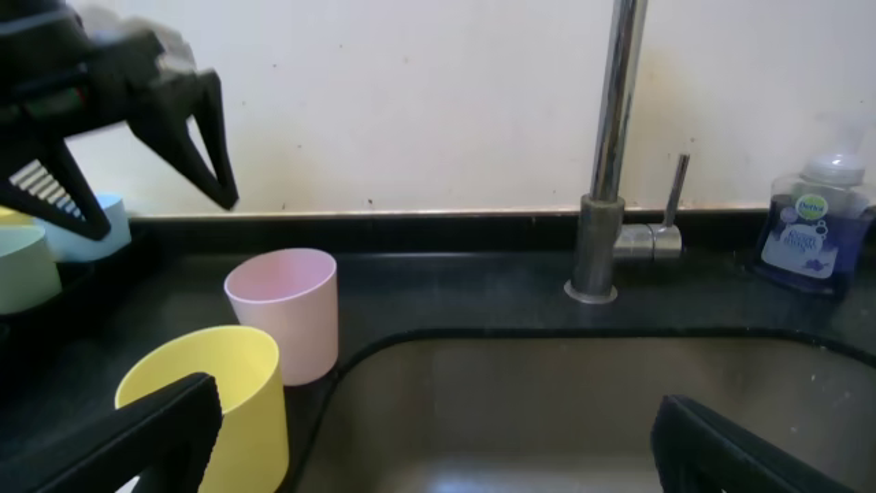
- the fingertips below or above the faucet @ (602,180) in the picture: below
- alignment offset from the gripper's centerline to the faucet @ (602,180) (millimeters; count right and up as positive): 137, -52
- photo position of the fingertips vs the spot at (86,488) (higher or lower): higher
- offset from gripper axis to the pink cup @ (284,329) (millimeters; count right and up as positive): -105, -112
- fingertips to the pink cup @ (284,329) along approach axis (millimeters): 168
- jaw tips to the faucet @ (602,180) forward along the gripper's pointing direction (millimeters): 300
